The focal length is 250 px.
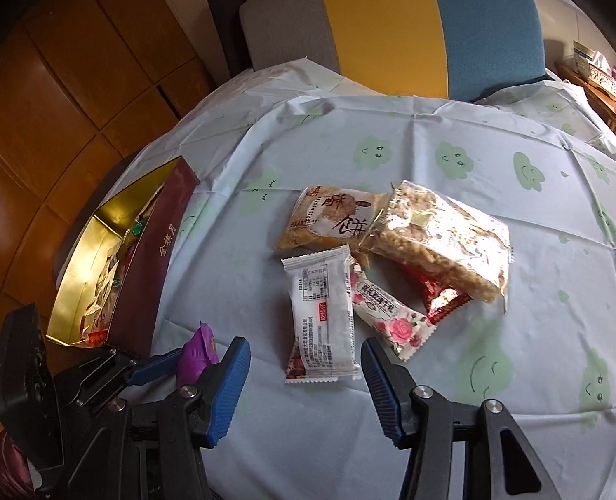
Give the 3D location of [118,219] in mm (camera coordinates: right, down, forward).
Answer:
(-379, -71, 403)

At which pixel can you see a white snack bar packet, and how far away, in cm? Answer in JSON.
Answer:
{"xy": [320, 311], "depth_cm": 16.0}

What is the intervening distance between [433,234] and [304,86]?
0.554m

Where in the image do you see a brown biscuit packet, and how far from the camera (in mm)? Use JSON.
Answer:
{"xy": [331, 221], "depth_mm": 198}

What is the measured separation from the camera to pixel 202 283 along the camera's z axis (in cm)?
22.8

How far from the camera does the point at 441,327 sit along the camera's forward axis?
0.149m

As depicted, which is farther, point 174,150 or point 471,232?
point 174,150

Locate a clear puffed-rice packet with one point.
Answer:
(442, 238)

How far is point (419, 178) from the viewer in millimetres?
230

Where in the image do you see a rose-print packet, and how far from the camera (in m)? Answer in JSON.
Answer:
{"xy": [393, 321], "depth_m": 0.150}

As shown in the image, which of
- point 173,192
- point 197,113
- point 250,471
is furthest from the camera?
point 197,113

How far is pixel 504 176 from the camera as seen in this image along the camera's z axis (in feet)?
0.672

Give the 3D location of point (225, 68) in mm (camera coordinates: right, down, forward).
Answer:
(-465, -1071, 1144)

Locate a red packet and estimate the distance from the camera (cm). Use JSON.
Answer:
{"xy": [438, 296], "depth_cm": 15.1}

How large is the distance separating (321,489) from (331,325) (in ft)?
0.374

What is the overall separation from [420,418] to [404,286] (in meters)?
0.123

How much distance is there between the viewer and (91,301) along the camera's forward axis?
297 millimetres

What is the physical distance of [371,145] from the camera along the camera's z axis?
0.277 meters

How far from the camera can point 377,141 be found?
279mm

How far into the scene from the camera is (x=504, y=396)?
0.107 m

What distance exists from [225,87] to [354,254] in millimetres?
887

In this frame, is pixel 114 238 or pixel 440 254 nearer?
pixel 440 254
